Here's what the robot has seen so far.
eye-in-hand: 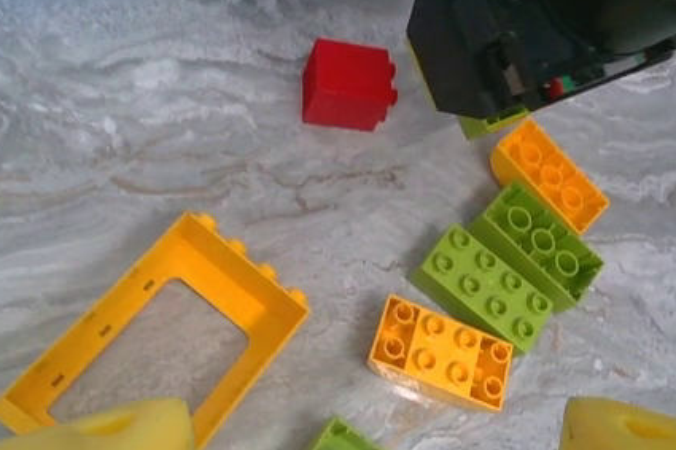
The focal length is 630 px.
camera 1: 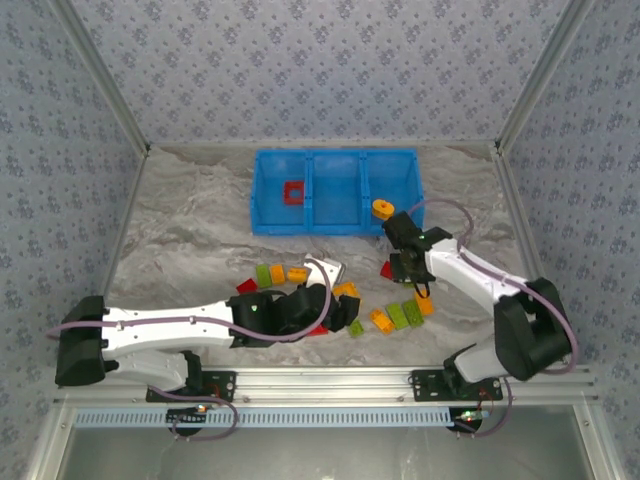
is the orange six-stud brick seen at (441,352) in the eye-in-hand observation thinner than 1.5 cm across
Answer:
No
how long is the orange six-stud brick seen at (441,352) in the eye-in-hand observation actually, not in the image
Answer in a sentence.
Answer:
Measured along its longest side, the orange six-stud brick seen at (441,352) in the eye-in-hand observation is about 6.1 cm.
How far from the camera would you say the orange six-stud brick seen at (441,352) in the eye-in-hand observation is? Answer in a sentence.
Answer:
The photo places the orange six-stud brick seen at (441,352) in the eye-in-hand observation at a depth of 27.4 cm.
